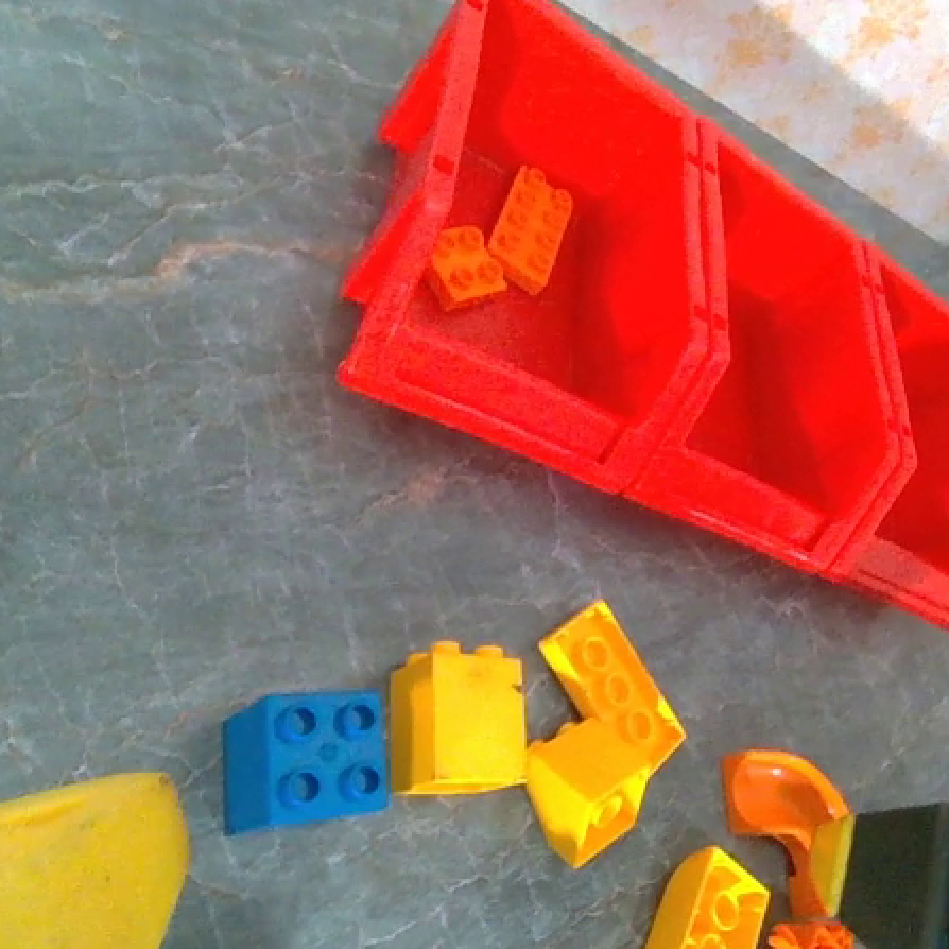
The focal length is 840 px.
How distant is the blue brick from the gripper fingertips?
14.0 centimeters
